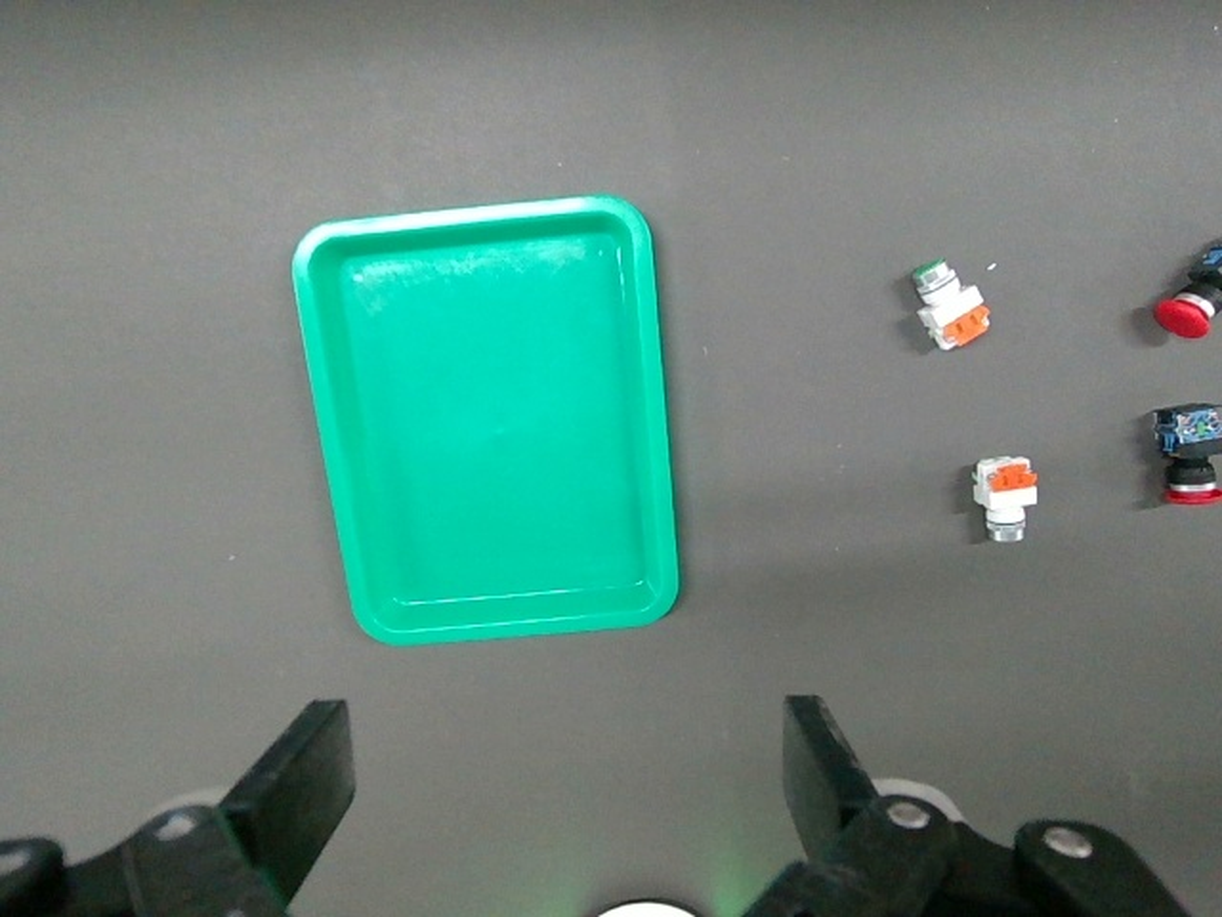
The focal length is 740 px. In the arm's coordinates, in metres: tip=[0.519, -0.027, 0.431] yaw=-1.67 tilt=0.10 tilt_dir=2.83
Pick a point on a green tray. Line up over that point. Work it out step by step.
Green tray: at (485, 348)
Spot straight below the gripper: (615, 446)
Gap right in the image ≈ -0.099 m
Gap up in the image ≈ 0.079 m
Image right, in the arm's axes = (cos(yaw), sin(yaw)) = (cos(-1.67), sin(-1.67)) = (-0.099, -0.995)
Image up, in the arm's axes = (-sin(yaw), cos(yaw)) = (0.995, -0.099)
Move = gap right * image right + gap up * image up = -0.099 * (-0.099, -0.995) + 0.079 * (0.995, -0.099) = (0.088, 0.091) m
Target = tip + move = (0.519, -0.027) + (0.088, 0.091) = (0.607, 0.064) m
Distance to move = sqrt(0.088^2 + 0.091^2) = 0.127 m
Lined up before moving (within 0.02 m)? 0.127 >= 0.02, so no
